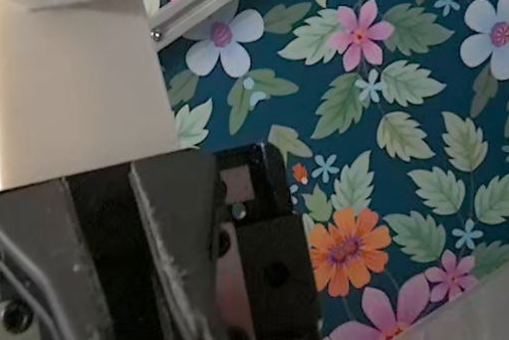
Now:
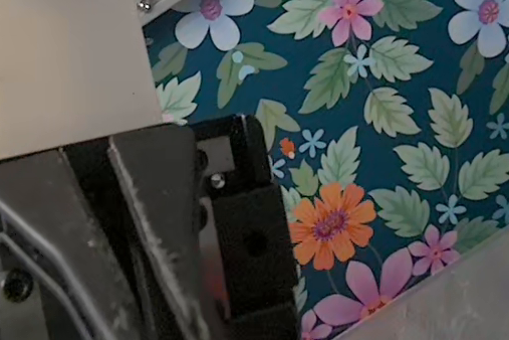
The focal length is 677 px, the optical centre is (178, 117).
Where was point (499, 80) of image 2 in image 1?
out of view
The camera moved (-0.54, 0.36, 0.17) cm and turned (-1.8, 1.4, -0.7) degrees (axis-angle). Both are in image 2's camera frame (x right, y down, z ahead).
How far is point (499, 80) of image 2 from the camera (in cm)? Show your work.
Same point in image 1: out of view, so can't triangulate
Depth by eye ~ 74.3 cm
